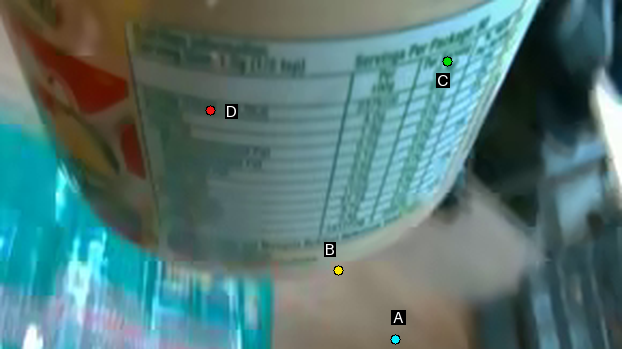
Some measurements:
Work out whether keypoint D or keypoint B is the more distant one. keypoint B
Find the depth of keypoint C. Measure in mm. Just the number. 74
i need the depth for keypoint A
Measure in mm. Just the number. 425
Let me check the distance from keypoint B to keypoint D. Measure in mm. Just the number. 331
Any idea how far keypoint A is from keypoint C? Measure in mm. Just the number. 371
